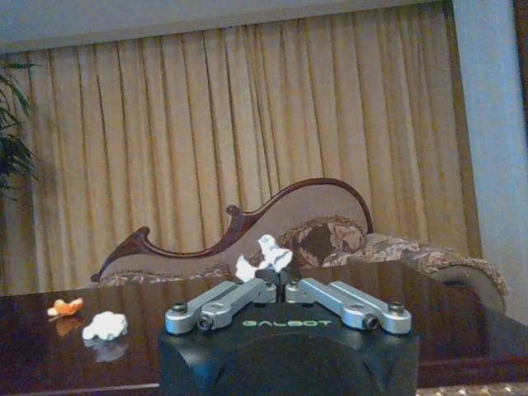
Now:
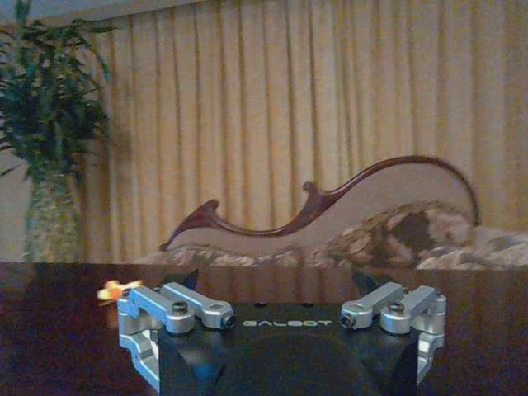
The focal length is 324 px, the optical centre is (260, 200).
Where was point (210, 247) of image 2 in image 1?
[143, 272]
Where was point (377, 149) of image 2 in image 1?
[291, 173]
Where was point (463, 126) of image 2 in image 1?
[358, 151]
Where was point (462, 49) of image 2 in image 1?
[352, 88]
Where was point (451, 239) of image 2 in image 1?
[347, 246]
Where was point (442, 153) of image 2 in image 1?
[345, 173]
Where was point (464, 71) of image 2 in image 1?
[355, 106]
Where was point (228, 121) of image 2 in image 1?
[155, 151]
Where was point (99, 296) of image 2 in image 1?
[48, 313]
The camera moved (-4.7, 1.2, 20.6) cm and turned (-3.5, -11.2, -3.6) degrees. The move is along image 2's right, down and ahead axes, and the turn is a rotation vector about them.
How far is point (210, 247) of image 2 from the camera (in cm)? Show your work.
In image 1: (143, 272)
Lens distortion: small
Corrected for the turn = (143, 272) rotated by (3.5, 11.2, 3.6) degrees = (208, 243)
Disparity in y = 243 - 247 = -4 px, too small to triangulate
Estimated depth ≈ 166.0 cm
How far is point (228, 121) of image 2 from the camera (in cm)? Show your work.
In image 1: (155, 151)
Lens distortion: small
Corrected for the turn = (155, 151) rotated by (3.5, 11.2, 3.6) degrees = (225, 129)
Disparity in y = 129 - 121 = 8 px, too small to triangulate
Estimated depth ≈ 233.9 cm
